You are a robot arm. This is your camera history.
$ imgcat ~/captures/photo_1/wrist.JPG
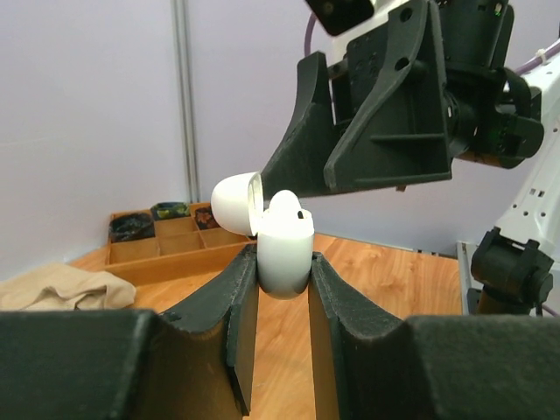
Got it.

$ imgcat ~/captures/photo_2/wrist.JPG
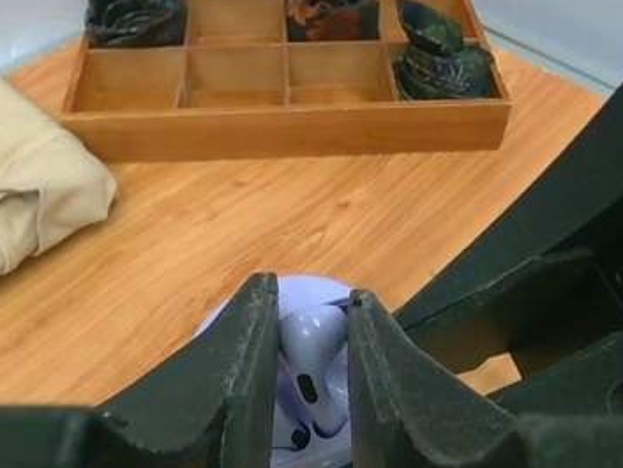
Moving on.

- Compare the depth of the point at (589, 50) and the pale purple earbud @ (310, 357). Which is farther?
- The point at (589, 50)
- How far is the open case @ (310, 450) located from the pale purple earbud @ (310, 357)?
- 23 mm
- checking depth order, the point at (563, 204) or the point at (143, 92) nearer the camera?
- The point at (563, 204)
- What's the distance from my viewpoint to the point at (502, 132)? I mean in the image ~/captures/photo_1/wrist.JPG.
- 269 mm
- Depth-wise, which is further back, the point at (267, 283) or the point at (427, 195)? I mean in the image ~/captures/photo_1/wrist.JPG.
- The point at (427, 195)
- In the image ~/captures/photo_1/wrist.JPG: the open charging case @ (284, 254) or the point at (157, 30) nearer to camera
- The open charging case @ (284, 254)
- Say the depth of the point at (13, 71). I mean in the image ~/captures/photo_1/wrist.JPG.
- 553 mm
